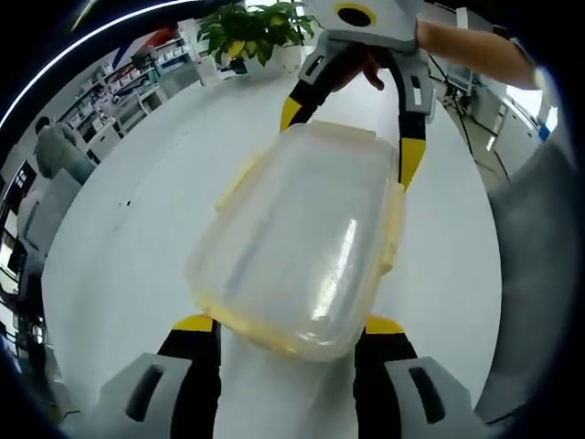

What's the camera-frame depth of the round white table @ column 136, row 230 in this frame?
Roughly 9.1in from the viewpoint.

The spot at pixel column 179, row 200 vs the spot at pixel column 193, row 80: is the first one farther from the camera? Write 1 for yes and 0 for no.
0

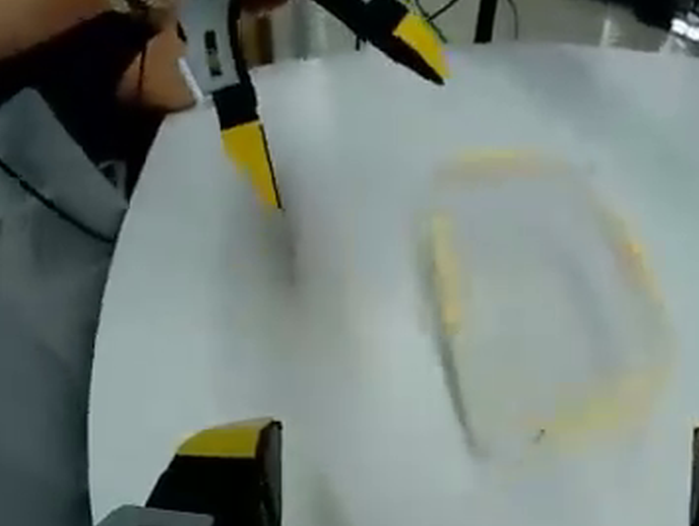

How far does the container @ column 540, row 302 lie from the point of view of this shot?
10.3in, roughly.

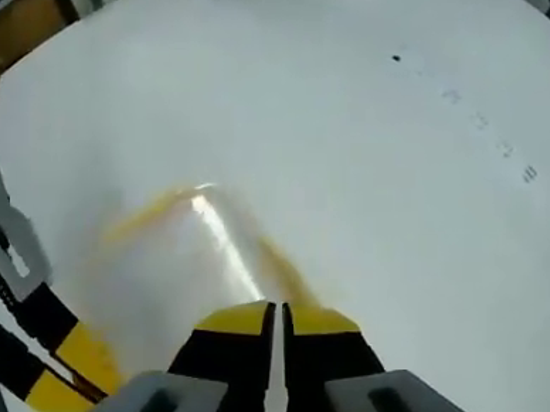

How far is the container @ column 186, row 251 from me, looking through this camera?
Approximately 9.1in.

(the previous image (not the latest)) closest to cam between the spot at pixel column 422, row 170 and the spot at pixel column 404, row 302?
The spot at pixel column 404, row 302, I think.

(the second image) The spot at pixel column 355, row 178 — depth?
It's 14.6in away.

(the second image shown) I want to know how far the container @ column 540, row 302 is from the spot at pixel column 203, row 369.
About 9.2in, straight-line.

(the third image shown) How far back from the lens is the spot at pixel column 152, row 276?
Depth: 8.8in.

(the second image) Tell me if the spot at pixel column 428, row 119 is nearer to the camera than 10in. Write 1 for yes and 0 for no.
0

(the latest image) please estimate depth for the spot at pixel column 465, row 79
It's 11.6in away.

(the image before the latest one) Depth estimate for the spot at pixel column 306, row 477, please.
Estimated at 8.3in.

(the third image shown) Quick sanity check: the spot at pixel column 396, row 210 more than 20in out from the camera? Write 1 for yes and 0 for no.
0

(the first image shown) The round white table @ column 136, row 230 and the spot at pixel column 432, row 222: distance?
~15.9in

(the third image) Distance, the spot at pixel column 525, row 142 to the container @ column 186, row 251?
Somewhere around 14.8in.

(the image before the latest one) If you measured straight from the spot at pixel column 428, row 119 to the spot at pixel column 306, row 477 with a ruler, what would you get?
~14.4in

